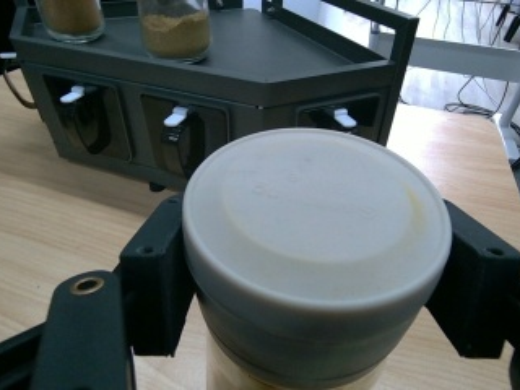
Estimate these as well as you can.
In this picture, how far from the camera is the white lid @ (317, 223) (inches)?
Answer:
Roughly 2.9 in from the viewpoint.
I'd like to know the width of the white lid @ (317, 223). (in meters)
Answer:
Around 0.057 m across.
